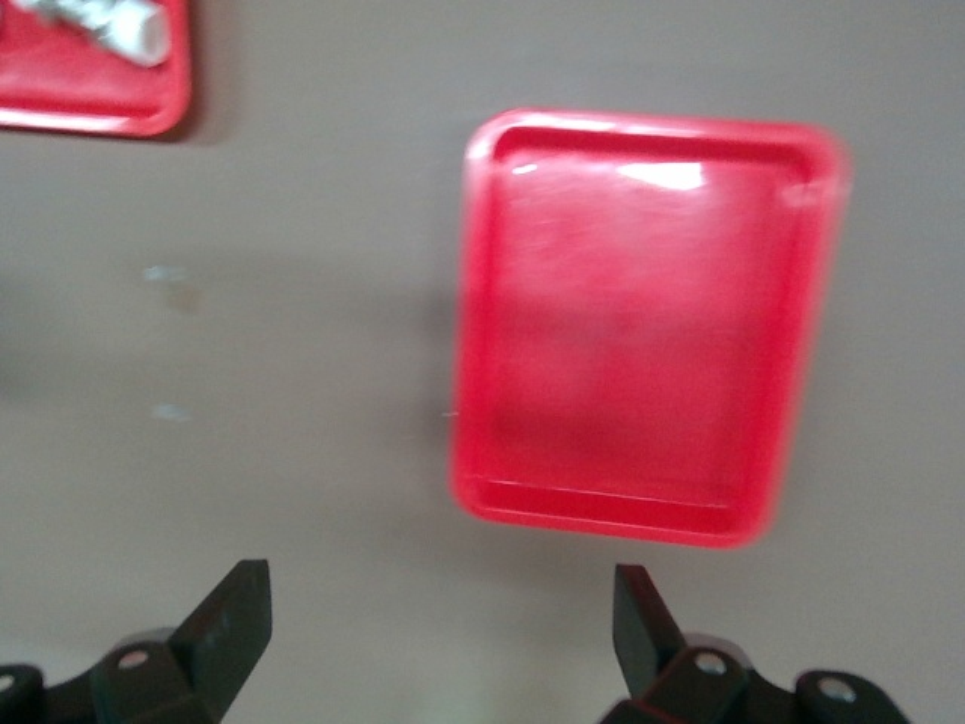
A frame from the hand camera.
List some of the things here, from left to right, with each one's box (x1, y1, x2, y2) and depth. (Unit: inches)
red plastic tray: [0, 0, 191, 137], 18.9 in
red plastic tray: [454, 110, 847, 548], 18.5 in

